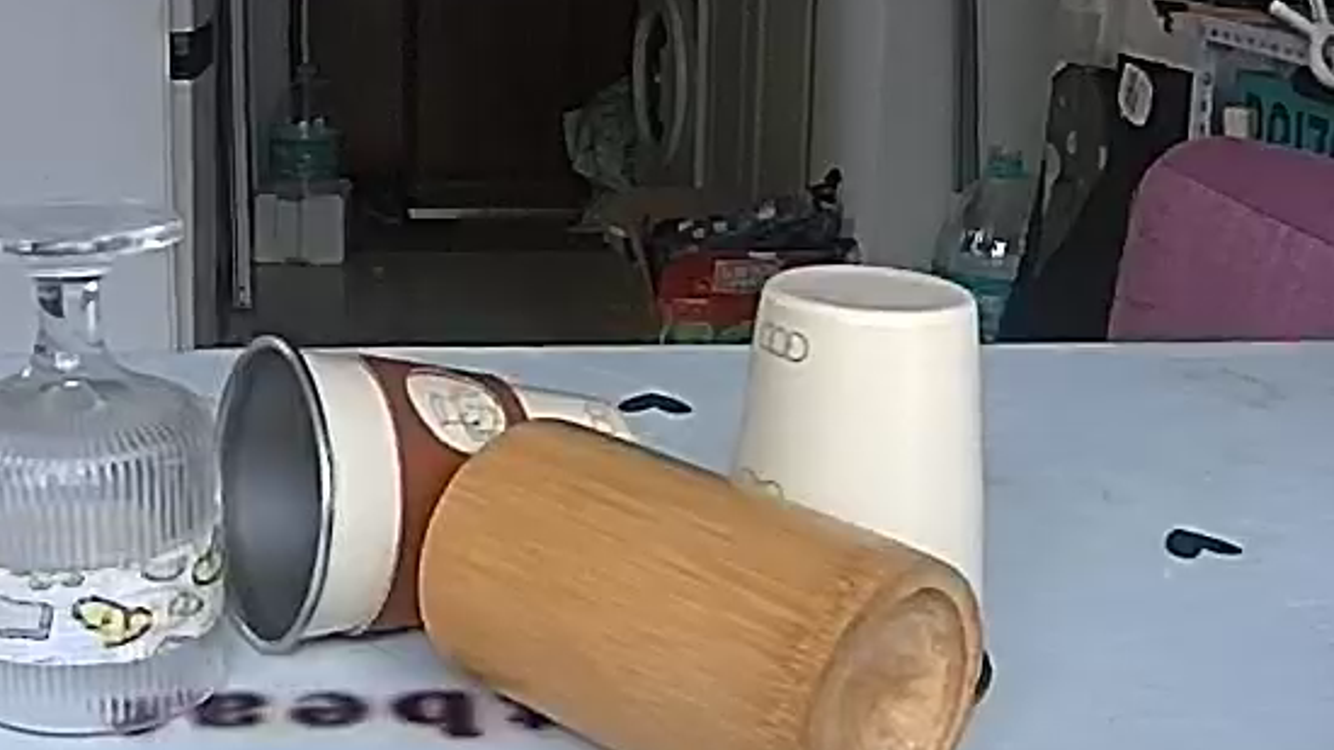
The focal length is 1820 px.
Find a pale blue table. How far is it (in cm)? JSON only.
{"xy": [1260, 629], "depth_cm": 48.7}
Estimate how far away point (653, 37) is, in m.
4.089
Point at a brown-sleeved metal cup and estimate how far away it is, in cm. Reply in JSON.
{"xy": [350, 489], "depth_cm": 44.7}
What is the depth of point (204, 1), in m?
2.853
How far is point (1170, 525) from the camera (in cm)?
56.8
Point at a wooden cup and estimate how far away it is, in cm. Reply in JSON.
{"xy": [702, 634], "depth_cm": 39.5}
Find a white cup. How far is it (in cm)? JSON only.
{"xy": [864, 416], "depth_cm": 42.3}
